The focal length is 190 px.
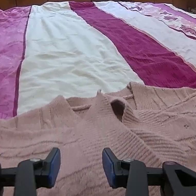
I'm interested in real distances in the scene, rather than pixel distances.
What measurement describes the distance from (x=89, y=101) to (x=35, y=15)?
0.884 metres

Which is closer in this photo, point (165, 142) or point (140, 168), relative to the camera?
point (140, 168)

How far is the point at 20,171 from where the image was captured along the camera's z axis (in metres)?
0.083

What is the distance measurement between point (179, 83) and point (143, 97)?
14.2 cm

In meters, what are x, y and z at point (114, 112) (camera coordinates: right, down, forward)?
(0.027, 0.022, 0.299)

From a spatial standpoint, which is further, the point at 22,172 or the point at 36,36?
the point at 36,36

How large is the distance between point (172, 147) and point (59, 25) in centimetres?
74.5

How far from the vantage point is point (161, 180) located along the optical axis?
0.090 metres

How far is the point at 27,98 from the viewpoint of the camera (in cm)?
37.8

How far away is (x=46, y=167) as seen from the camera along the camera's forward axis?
9.8cm

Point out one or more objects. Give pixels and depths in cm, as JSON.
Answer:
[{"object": "pink knitted sweater", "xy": [104, 127], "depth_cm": 26.5}]

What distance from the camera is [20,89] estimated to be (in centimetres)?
40.2

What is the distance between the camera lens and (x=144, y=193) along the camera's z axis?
70 millimetres

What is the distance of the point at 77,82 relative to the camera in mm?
429

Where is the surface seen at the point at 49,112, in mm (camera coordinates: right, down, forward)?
(-85, 25, 329)

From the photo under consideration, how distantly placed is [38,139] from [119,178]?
0.642ft

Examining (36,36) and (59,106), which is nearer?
(59,106)

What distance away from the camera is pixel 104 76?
45.2 centimetres
